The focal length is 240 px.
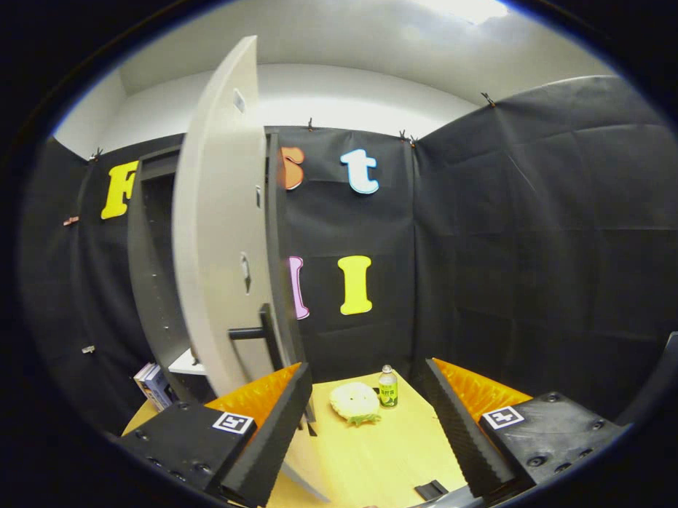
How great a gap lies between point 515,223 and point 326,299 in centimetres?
90.2

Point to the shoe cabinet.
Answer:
[150,269]

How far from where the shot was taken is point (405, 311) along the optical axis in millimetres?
1251

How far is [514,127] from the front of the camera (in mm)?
577

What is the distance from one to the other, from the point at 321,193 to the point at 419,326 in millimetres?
962

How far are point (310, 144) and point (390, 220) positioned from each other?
2.101ft

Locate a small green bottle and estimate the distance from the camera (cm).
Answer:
(388, 386), 66.1 cm

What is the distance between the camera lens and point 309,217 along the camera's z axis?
3.673 feet

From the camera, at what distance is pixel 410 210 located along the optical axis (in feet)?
4.250

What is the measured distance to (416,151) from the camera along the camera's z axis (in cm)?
130.6

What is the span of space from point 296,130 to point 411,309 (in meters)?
1.298

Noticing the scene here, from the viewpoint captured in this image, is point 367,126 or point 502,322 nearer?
point 502,322

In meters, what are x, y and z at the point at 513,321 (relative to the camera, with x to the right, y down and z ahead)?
(0.614, 0.273, 0.654)

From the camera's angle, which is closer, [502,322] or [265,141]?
[265,141]

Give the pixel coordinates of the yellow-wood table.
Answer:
[376, 458]

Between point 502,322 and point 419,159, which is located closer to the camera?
point 502,322

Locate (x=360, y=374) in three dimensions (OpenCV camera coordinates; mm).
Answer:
(99, 760, 1158)

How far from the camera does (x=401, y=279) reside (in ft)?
4.116

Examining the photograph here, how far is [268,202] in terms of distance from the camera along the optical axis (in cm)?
47.9

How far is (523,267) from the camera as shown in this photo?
2.066 ft
